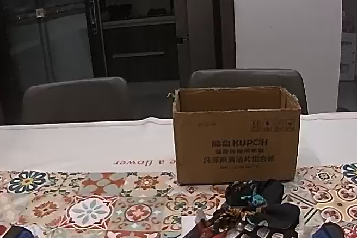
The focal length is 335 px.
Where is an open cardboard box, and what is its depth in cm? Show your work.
Position in the image: (237, 133)
Endpoints: (173, 134), (299, 134)
Apparent size = 299 − 173 = 126 px
Actual size ≈ 23.1 cm
Depth = focal length × actual size ÷ apparent size = 335 × 23.1 ÷ 126 = 61.4 cm
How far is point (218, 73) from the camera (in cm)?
102.4
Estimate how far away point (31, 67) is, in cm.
192.9
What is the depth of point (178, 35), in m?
1.943
